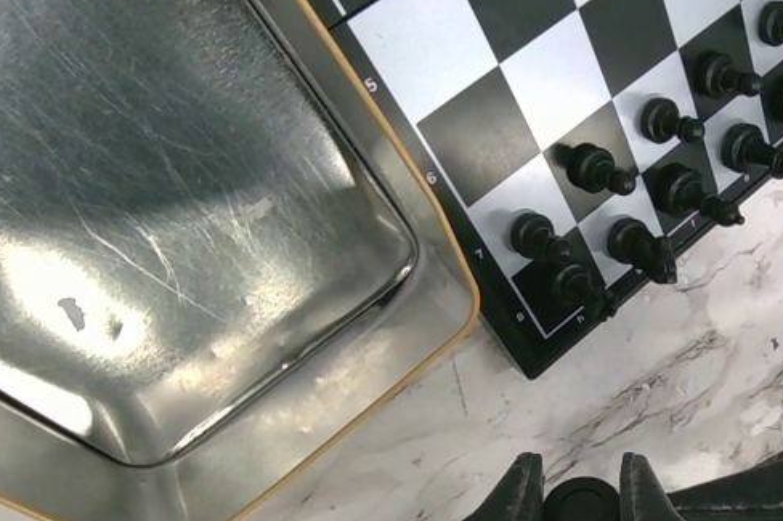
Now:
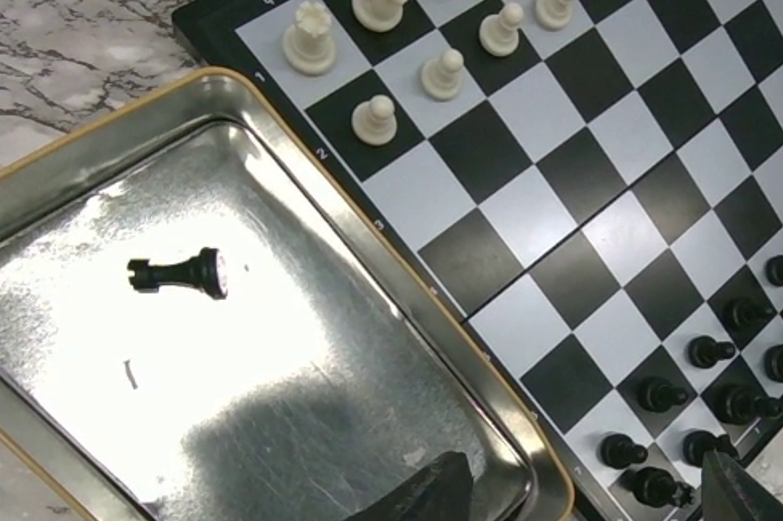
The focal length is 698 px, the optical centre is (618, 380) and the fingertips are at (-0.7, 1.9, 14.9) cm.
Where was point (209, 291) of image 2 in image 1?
out of view
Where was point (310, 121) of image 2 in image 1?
out of view
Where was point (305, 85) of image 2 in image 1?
out of view
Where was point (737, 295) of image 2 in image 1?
[715, 47]
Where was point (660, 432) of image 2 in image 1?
[585, 215]
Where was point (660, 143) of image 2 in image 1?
out of view
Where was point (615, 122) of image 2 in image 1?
out of view
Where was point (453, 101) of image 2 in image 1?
out of view
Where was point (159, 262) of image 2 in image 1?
out of view
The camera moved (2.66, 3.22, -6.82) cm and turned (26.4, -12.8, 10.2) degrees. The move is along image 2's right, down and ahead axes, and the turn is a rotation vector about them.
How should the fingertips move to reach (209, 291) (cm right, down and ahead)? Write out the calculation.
Same point in image 1: out of view, so can't triangulate
Depth by eye ≈ 24.2 cm
Right of the camera = (x - centre x) * depth / focal length = (209 - 618) * 24.2 / 698 = -14.2 cm
Down from the camera = (y - centre y) * depth / focal length = (291 - 380) * 24.2 / 698 = -3.1 cm
From the fingertips = (right, down, depth) - fingertips = (-14.2, -3.1, 24.2) - (-0.7, 1.9, 14.9) = (-13.5, -5.0, 9.3) cm
If I closed now, would that point be between the fingertips? no
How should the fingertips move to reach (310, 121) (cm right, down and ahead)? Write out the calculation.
Same point in image 1: out of view, so can't triangulate
Depth by eye ≈ 25.2 cm
Right of the camera ≈ -11.2 cm
Down from the camera ≈ -9.5 cm
From the fingertips = (right, down, depth) - fingertips = (-11.2, -9.5, 25.2) - (-0.7, 1.9, 14.9) = (-10.5, -11.4, 10.3) cm
If I closed now, would that point be between the fingertips? no
